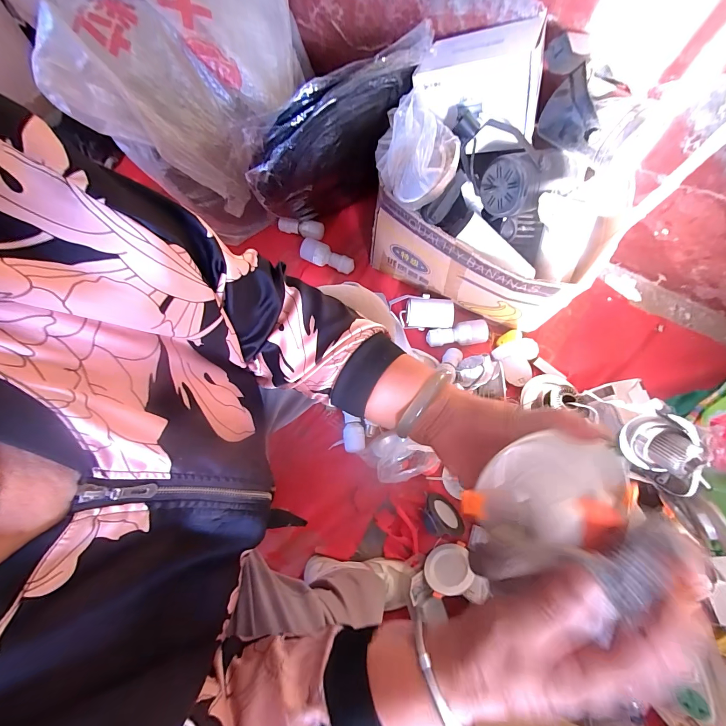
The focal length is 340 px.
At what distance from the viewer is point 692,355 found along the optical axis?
844mm

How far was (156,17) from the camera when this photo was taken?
608mm

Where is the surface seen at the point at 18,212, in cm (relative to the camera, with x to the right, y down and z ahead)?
(-15.7, -6.9, 15.4)

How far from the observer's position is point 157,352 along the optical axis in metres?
0.222

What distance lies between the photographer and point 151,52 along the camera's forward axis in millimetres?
616

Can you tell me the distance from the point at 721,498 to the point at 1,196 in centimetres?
96.4

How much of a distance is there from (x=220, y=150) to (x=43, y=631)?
2.784 feet

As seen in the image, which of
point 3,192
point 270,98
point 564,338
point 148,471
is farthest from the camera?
point 564,338

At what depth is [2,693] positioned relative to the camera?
0.138 m

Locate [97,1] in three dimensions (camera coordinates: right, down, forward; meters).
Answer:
(-0.474, -0.645, 0.601)

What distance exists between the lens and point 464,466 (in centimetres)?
27.1

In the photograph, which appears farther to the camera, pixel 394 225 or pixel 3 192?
pixel 394 225

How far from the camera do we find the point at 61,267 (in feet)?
0.536

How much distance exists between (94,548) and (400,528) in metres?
0.660

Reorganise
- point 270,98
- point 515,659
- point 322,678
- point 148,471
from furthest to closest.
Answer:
point 270,98 → point 322,678 → point 148,471 → point 515,659

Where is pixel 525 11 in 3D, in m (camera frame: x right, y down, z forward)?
(0.265, -0.572, 0.549)

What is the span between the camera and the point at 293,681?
0.784 feet

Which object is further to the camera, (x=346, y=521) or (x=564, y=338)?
(x=564, y=338)

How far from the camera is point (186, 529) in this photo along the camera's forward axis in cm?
23.4

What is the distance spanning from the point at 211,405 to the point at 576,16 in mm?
780

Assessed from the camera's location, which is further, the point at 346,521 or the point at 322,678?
the point at 346,521

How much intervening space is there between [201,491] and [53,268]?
0.533ft

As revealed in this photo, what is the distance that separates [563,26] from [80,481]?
849 mm
